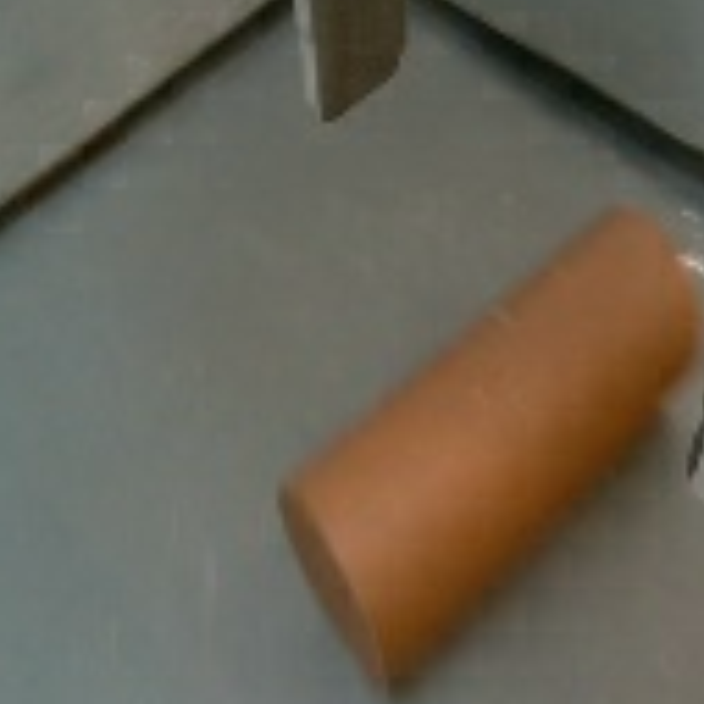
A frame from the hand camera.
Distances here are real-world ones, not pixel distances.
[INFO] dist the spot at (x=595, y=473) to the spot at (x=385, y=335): 0.078 m
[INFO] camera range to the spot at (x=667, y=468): 0.216 m
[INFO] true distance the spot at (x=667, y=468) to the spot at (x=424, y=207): 0.104 m
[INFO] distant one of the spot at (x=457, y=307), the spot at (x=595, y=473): the spot at (x=457, y=307)
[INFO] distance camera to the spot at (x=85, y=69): 0.310 m
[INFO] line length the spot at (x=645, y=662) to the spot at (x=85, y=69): 0.233 m
